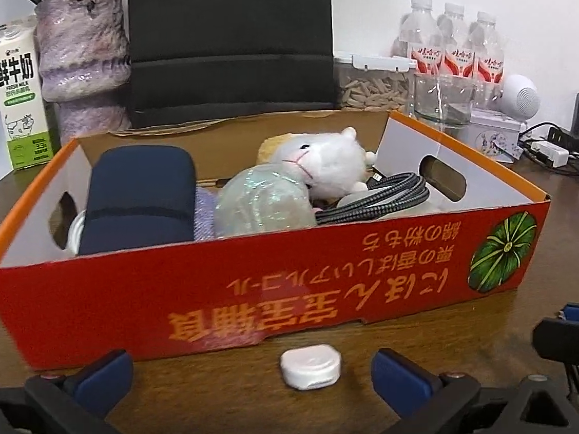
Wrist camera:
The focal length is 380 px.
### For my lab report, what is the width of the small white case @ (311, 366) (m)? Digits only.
0.028

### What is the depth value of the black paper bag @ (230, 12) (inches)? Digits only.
15.5

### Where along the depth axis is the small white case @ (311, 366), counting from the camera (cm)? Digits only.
16.8

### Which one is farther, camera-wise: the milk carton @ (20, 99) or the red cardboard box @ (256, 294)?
milk carton

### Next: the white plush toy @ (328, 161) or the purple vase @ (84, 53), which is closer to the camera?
white plush toy

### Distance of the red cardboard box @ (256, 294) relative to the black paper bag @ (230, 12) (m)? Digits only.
0.384

